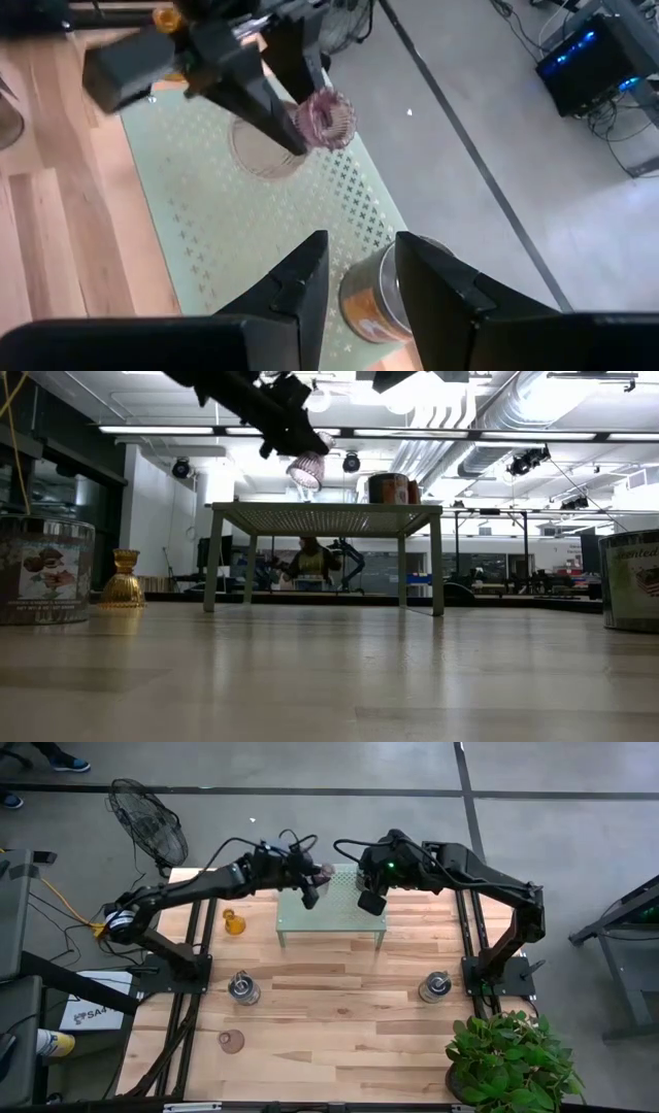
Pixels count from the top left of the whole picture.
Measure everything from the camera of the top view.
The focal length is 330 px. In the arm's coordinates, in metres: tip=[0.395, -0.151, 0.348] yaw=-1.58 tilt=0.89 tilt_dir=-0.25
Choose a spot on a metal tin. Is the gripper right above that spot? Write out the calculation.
Metal tin: pixel (386, 294)
Where the gripper would land: (263, 332)
Gap right in the picture ≈ 0.062 m
Gap up in the picture ≈ 0.009 m
Picture right, in the arm's axes = (cos(yaw), sin(yaw)) = (cos(-1.58), sin(-1.58)) = (-0.009, -1.000)
Picture up, in the arm's axes = (-sin(yaw), cos(yaw)) = (1.000, -0.009)
Move = gap right * picture right + gap up * picture up = 0.062 * (-0.009, -1.000) + 0.009 * (1.000, -0.009) = (0.008, -0.062) m
Target = tip + move = (0.395, -0.151) + (0.008, -0.062) = (0.403, -0.213) m
Distance to move = sqrt(0.008^2 + (-0.062)^2) = 0.063 m
Lined up (within 0.02 m)? 0.063 >= 0.02, so no
